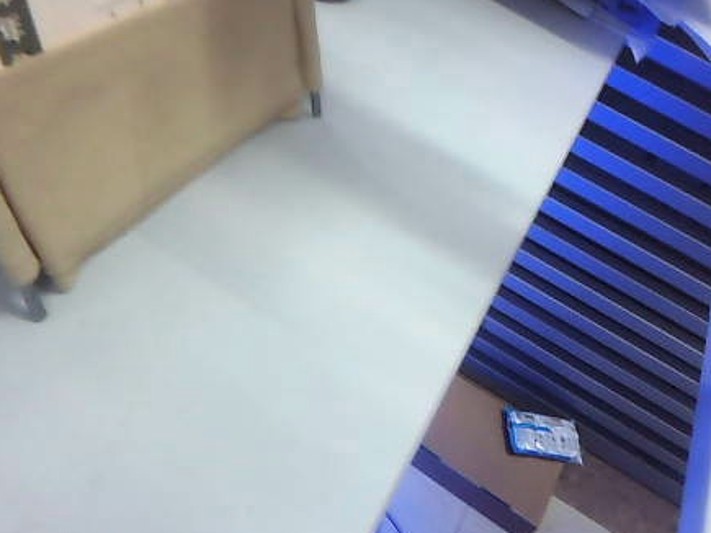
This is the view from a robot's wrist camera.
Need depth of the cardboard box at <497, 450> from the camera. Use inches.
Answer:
44.6 inches
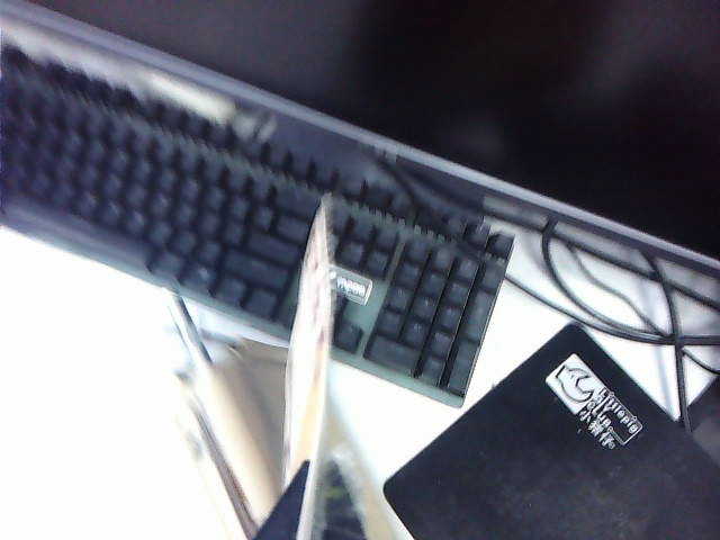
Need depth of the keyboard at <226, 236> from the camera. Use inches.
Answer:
14.8 inches
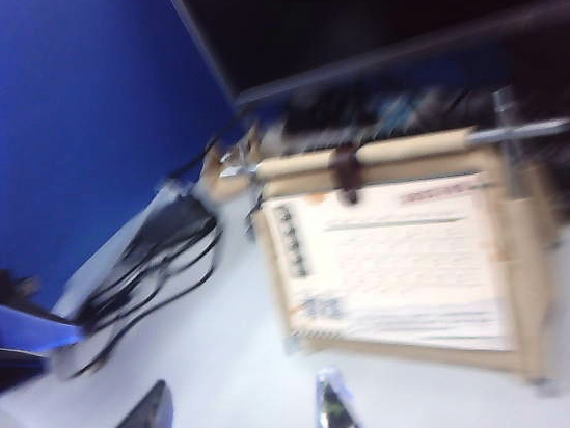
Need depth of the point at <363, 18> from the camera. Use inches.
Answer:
17.5 inches
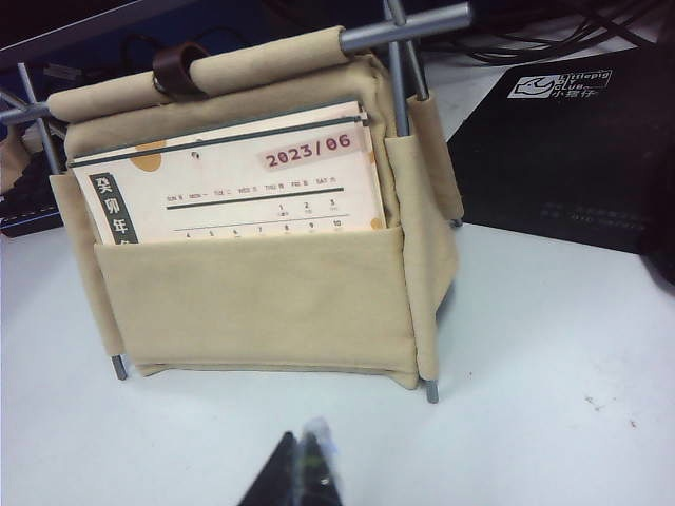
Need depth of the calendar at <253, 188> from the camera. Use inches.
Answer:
8.6 inches
